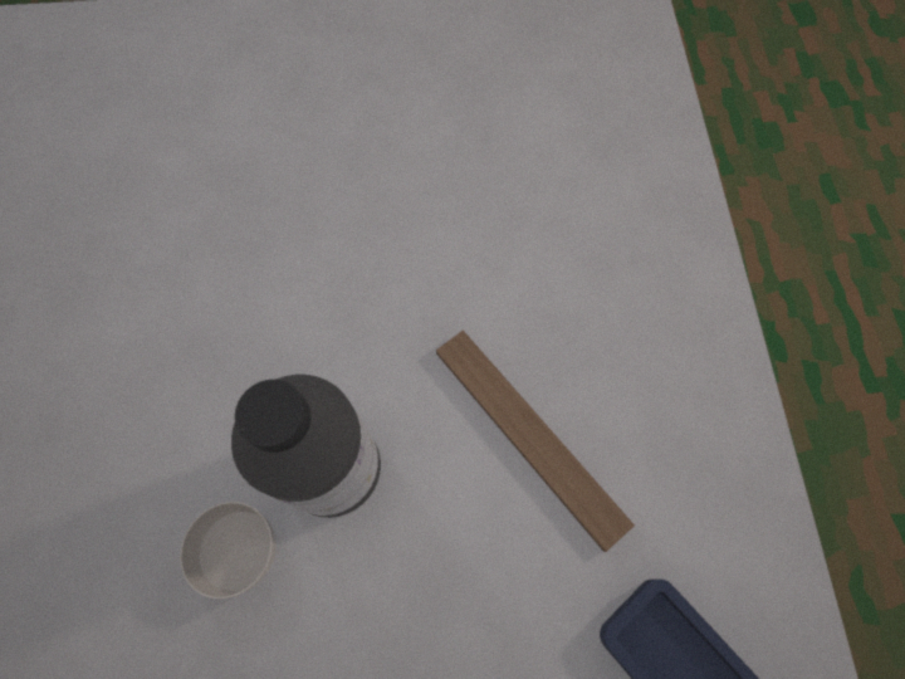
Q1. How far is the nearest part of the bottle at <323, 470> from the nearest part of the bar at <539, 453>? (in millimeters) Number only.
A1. 68

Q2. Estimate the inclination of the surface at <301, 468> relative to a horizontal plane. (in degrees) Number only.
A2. 55

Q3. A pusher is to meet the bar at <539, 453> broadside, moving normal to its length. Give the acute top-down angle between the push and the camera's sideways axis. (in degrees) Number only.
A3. 36

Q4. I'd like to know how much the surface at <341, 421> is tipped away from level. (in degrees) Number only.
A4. 55

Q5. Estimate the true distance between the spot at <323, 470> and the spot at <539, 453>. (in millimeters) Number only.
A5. 148

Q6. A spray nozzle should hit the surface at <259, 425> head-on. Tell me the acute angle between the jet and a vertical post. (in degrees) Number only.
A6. 0

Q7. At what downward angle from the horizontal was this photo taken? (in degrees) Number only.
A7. 68

